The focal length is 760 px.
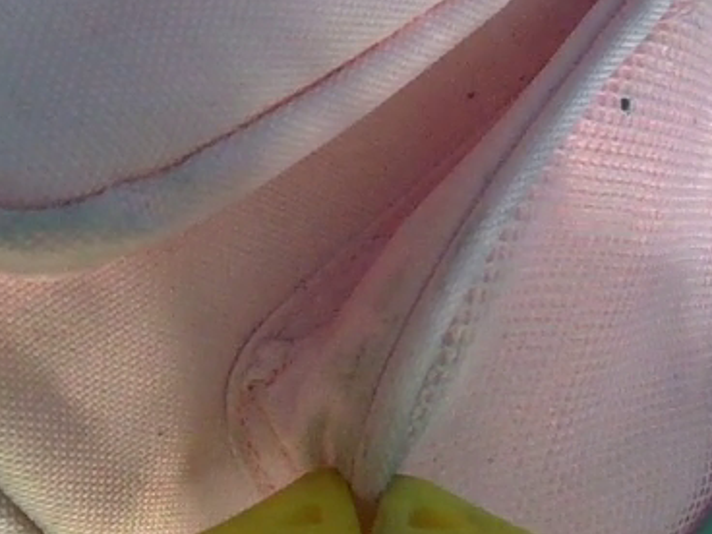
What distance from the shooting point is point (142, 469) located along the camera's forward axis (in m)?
0.10

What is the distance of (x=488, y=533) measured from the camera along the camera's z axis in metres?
0.07

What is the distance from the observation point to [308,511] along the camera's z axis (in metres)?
0.08

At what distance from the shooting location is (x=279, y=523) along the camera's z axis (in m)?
0.08

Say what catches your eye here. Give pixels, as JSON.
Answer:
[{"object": "mesh pocket", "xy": [666, 269]}]

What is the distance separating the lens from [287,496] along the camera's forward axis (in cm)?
8.4

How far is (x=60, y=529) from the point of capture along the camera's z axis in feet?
0.31

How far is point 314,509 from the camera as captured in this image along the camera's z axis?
0.265 feet
